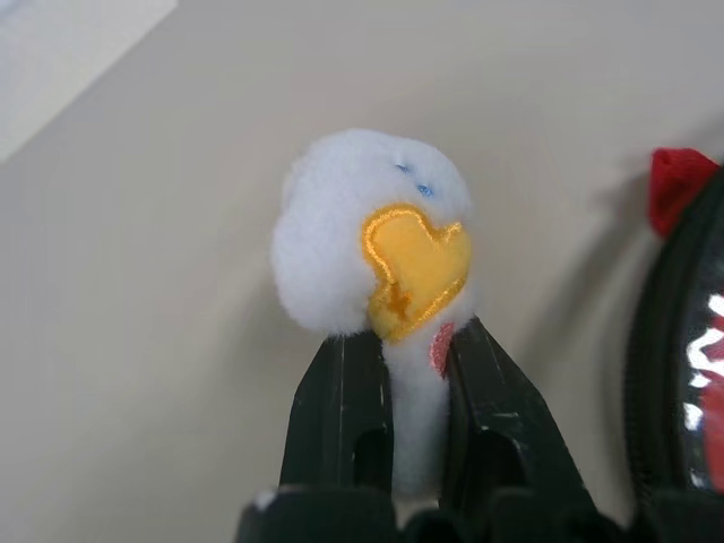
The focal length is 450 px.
Between the case at x=679, y=339 and the spot at pixel x=442, y=436, the more distant from the lens is the case at x=679, y=339.
Looking through the camera, the spot at pixel x=367, y=328 is about 75 mm away.
Behind the spot at pixel x=424, y=256, at a greater camera distance, sits the spot at pixel x=535, y=326, by 61 mm.
From where the picture was taken, the spot at pixel x=394, y=218 is about 77 mm away.
The camera's distance to the spot at pixel x=664, y=479 comes out to 100 mm.
